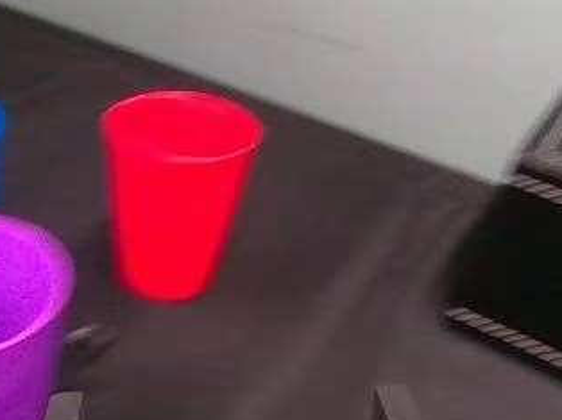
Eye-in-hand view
The depth of the point at 11,235 is 8.5 inches.
The estimated depth of the point at 539,236 from the camera is 12.1 inches.
The distance from the point at 11,235 to the point at 101,118 is 10.2 inches.
Between the point at 496,404 and the point at 502,120, the one that lies farther from the camera is the point at 502,120.
